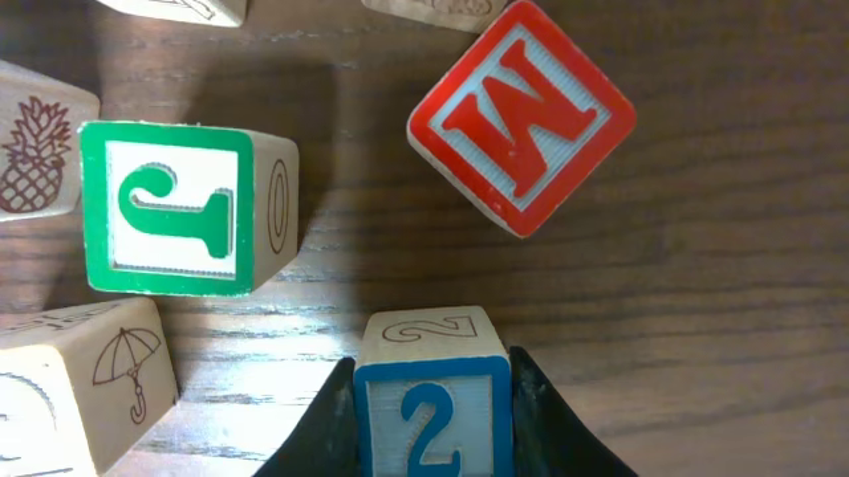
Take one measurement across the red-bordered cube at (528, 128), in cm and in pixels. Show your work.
Real size ~ 2.9 cm
Edge pixels: (459, 61), (581, 179)
Size in pixels = sqrt((581 - 459)**2 + (179 - 61)**2) = 170 px
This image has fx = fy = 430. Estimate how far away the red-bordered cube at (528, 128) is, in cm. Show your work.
Distance = focal length * real size / size in pixels = 430 * 2.9 / 170 = 7.3 cm
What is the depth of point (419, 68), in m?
0.102
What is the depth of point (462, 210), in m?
0.107
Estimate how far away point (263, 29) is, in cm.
10.0
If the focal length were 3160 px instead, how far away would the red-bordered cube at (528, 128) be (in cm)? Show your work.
Distance = focal length * real size / size in pixels = 3160 * 2.9 / 170 = 53.9 cm
